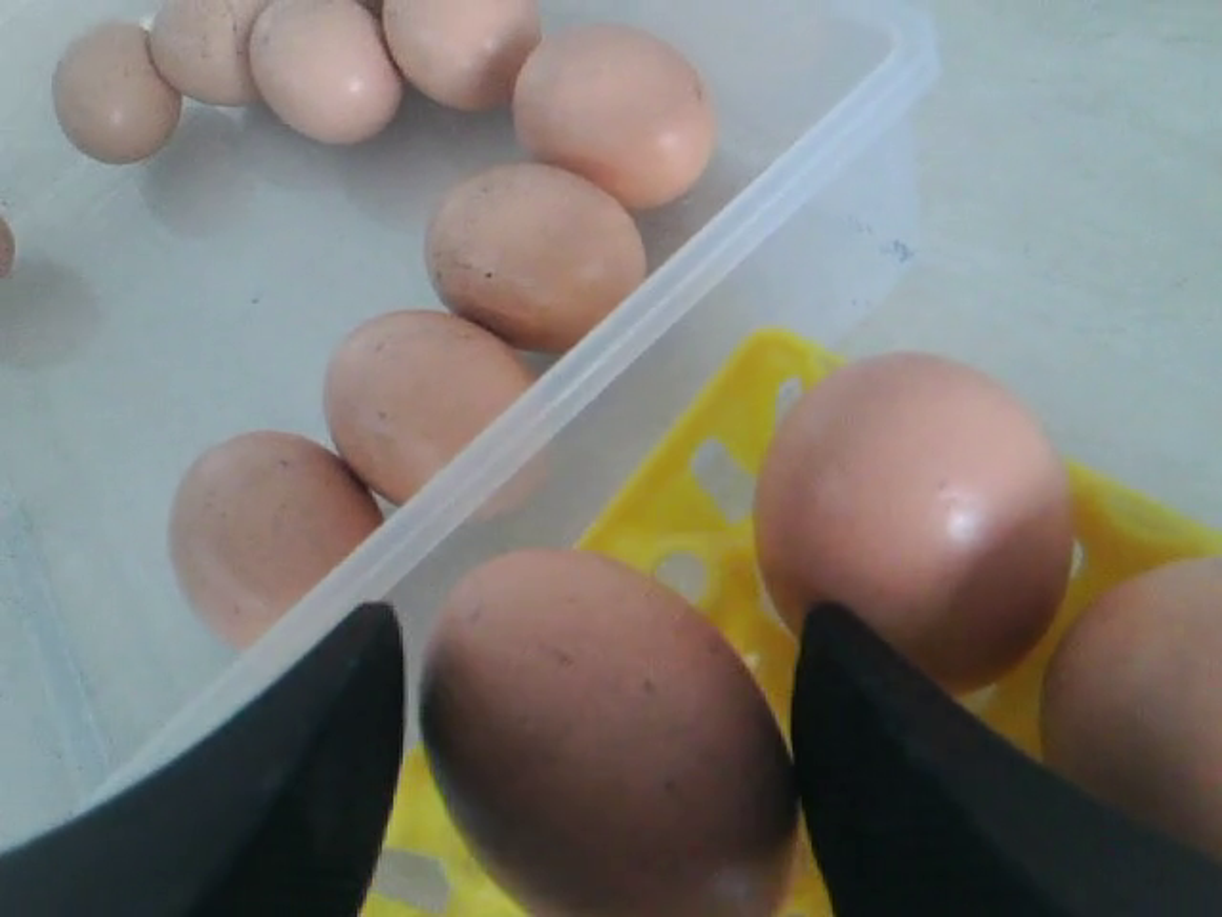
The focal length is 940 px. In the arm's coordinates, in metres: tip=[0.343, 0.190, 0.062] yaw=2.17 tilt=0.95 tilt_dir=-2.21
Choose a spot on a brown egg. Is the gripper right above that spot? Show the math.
Brown egg: at (602, 736)
Spot straight below the gripper: (604, 669)
Gap right in the image ≈ 0.008 m
Gap up in the image ≈ -0.013 m
Image right, in the arm's axes = (cos(yaw), sin(yaw)) = (cos(2.17), sin(2.17)) = (-0.564, 0.826)
Image up, in the arm's axes = (-sin(yaw), cos(yaw)) = (-0.826, -0.564)
Move = gap right × image right + gap up × image up = 0.008 × (-0.564, 0.826) + (-0.013) × (-0.826, -0.564) = (0.006, 0.014) m
Goal = tip + move = (0.343, 0.190) + (0.006, 0.014) = (0.349, 0.204) m
Length of the move = √(0.006² + 0.014²) = 0.015 m
Lined up (within 0.02 m)? 0.015 < 0.02, so yes
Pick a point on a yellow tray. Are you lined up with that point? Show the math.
Yellow tray: at (707, 478)
Spot straight below the gripper: (604, 669)
Gap right in the image ≈ 0.004 m
Gap up in the image ≈ 0.045 m
Image right, in the arm's axes = (cos(yaw), sin(yaw)) = (cos(2.17), sin(2.17)) = (-0.564, 0.826)
Image up, in the arm's axes = (-sin(yaw), cos(yaw)) = (-0.826, -0.564)
Move = gap right × image right + gap up × image up = 0.004 × (-0.564, 0.826) + 0.045 × (-0.826, -0.564) = (-0.039, -0.022) m
Goal = tip + move = (0.343, 0.190) + (-0.039, -0.022) = (0.304, 0.168) m
Length of the move = √((-0.039)² + (-0.022)²) = 0.045 m
Lined up (within 0.02 m)? 0.045 ≥ 0.02, so no
